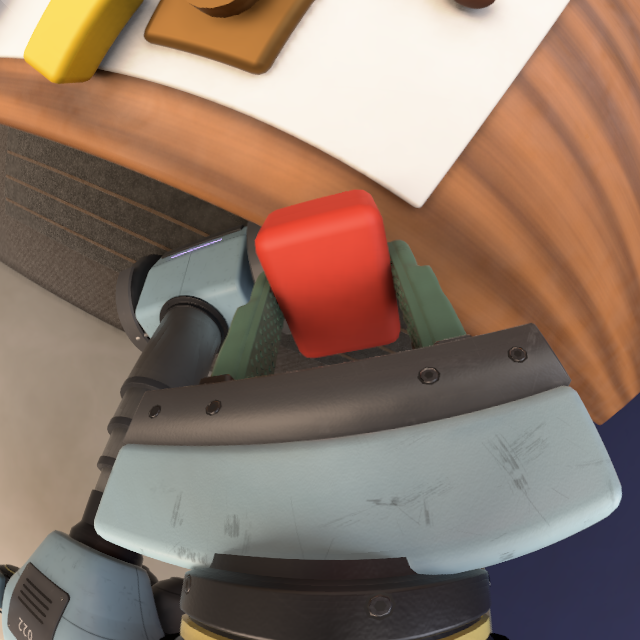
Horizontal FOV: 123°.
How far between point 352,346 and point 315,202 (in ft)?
0.235

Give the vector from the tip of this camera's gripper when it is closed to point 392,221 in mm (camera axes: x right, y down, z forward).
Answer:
(42, -42, 41)

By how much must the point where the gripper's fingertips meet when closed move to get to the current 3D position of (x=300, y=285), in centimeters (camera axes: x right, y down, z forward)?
(-1.6, 1.0, -2.4)

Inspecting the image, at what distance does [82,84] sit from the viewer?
0.117 meters

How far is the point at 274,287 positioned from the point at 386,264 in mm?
49

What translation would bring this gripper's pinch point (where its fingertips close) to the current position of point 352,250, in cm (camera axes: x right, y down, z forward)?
(0.6, -0.3, -3.5)

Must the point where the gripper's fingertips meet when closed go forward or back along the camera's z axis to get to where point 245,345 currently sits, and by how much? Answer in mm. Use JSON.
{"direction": "back", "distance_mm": 45}

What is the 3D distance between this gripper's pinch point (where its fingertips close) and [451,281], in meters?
0.118

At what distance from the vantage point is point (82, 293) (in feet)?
3.633

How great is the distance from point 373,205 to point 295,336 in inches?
2.86

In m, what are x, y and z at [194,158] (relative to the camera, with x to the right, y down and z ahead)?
(-0.083, -0.107, 0.165)

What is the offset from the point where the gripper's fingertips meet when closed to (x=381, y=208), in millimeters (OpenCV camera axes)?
(34, -49, 36)

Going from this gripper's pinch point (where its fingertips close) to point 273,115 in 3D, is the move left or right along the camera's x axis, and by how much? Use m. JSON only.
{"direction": "left", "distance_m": 0.034}

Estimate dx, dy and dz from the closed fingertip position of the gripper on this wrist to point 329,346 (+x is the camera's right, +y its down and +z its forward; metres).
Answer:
(-0.002, 0.038, -0.002)

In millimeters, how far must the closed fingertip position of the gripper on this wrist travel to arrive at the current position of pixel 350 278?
29

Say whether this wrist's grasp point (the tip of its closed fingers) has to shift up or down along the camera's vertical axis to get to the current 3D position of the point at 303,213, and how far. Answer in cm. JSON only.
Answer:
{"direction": "up", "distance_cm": 2.0}

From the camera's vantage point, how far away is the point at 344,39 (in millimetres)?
113

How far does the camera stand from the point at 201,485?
0.165 feet

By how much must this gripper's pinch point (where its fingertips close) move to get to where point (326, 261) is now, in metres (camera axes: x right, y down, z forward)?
(-0.005, 0.001, -0.032)

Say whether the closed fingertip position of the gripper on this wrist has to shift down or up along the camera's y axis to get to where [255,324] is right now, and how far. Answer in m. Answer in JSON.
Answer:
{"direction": "down", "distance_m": 0.026}
